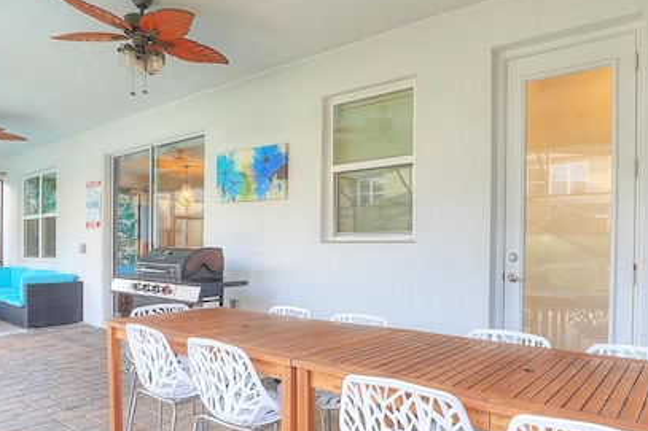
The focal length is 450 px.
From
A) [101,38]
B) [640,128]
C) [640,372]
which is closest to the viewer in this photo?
[640,372]

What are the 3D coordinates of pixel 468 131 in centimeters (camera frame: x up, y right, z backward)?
(55, 97, -297)

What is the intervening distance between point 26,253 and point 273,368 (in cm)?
805

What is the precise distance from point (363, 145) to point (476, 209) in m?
1.16

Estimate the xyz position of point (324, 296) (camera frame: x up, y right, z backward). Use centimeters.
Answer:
(-69, 1, -374)

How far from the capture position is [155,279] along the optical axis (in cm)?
398

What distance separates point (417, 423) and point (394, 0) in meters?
2.64

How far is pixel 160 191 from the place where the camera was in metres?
5.65

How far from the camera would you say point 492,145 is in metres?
2.87

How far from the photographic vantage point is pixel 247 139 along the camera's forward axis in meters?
4.43

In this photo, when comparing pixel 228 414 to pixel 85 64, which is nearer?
pixel 228 414

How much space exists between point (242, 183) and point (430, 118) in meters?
1.99

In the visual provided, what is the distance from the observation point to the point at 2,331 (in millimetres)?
6052

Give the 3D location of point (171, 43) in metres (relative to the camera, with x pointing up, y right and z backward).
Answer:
(1.04, -0.92, -2.98)

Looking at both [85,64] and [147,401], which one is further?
[85,64]

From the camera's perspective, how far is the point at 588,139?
8.56 feet

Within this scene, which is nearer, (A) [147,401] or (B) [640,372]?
(B) [640,372]

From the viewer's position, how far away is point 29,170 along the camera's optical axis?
26.3 feet

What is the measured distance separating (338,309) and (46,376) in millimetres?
2608

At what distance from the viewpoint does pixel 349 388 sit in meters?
1.40

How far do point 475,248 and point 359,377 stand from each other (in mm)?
1804

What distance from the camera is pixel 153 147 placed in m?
5.69

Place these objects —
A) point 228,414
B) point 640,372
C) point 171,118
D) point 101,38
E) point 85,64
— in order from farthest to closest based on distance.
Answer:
1. point 171,118
2. point 85,64
3. point 101,38
4. point 228,414
5. point 640,372
